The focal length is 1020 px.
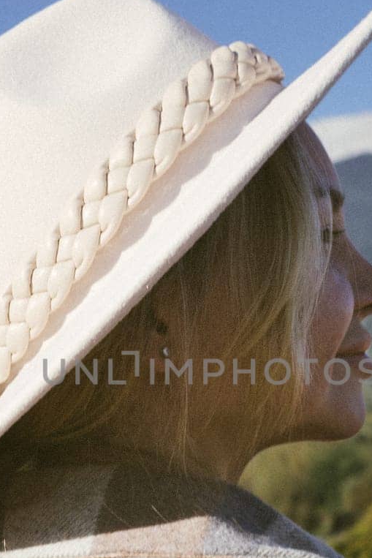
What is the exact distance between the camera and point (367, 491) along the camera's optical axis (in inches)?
324

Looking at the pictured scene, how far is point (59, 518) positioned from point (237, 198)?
355 mm

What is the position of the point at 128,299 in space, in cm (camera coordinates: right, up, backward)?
(-5, -2, -92)

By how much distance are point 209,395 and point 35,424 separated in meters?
0.18

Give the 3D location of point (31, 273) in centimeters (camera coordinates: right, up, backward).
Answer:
(-15, 1, -102)

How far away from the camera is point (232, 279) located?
101 cm

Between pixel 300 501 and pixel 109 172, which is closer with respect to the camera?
pixel 109 172

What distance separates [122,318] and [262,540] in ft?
0.81

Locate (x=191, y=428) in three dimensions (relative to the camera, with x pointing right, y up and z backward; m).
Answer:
(0.01, -0.15, -1.03)

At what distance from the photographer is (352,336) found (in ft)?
3.89

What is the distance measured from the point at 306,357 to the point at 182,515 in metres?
0.26

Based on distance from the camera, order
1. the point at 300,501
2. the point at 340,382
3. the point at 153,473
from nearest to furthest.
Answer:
the point at 153,473, the point at 340,382, the point at 300,501

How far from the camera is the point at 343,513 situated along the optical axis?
827 cm

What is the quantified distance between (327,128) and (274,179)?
60.0 feet

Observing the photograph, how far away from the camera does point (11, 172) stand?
103 centimetres

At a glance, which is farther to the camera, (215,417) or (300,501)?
(300,501)

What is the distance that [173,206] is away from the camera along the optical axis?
99 cm

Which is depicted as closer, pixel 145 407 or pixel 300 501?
pixel 145 407

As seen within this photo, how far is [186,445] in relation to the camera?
1.03m

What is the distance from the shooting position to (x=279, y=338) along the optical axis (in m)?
1.04

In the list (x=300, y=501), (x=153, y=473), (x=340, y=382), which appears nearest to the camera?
(x=153, y=473)

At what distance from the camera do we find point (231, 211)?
101cm

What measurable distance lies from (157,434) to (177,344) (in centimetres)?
9
